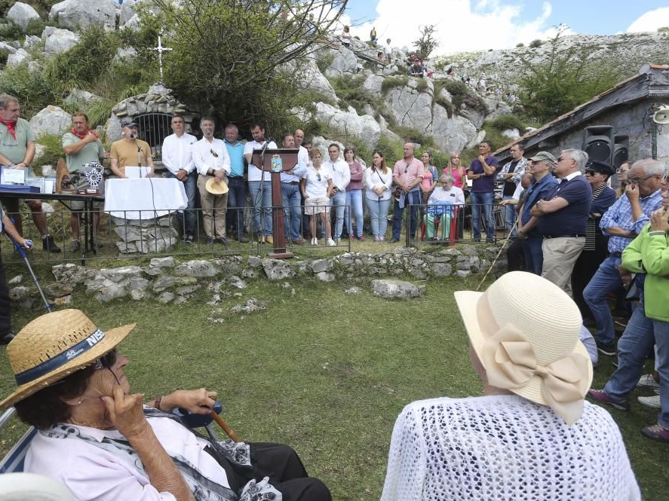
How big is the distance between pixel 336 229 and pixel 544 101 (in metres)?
23.8

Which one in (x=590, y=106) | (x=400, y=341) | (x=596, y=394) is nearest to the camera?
(x=596, y=394)

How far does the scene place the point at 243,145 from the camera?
8.46 meters

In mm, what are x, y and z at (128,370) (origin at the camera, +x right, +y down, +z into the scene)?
(-2088, 1214, 4265)

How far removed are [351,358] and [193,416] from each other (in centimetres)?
262

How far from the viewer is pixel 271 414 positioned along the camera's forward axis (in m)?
3.62

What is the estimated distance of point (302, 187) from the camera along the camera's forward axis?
345 inches

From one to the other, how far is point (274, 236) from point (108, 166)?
4.28m

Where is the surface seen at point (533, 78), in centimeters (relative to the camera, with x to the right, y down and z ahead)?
(1238, -1072, 2708)

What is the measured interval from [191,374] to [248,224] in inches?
195

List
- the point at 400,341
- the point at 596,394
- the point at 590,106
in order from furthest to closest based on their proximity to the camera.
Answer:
the point at 590,106, the point at 400,341, the point at 596,394

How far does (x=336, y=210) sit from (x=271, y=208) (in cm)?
219

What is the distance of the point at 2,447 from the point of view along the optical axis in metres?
3.10

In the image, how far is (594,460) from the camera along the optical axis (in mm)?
1369

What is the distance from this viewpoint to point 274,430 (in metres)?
3.42

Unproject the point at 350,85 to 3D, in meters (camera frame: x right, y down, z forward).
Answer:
(0.87, -9.30, 24.12)

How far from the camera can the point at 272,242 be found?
25.3 feet

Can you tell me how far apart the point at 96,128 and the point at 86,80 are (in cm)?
387

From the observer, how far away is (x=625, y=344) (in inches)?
150

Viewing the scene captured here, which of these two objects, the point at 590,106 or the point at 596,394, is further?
the point at 590,106

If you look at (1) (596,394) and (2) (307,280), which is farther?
(2) (307,280)

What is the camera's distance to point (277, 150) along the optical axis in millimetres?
7089
